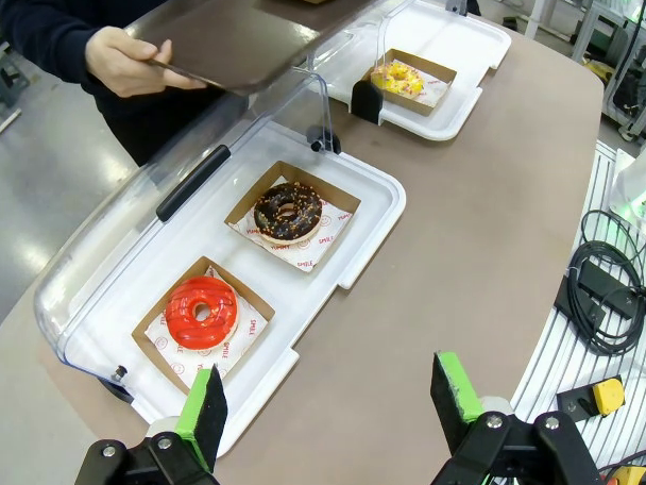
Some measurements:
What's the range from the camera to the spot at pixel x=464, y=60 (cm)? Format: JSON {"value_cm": 71.5}
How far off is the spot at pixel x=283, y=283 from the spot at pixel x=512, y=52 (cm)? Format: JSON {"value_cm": 74.6}
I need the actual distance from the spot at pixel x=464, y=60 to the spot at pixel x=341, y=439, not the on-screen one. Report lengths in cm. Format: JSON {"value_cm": 74.3}
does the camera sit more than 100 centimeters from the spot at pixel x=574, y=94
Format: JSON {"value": false}
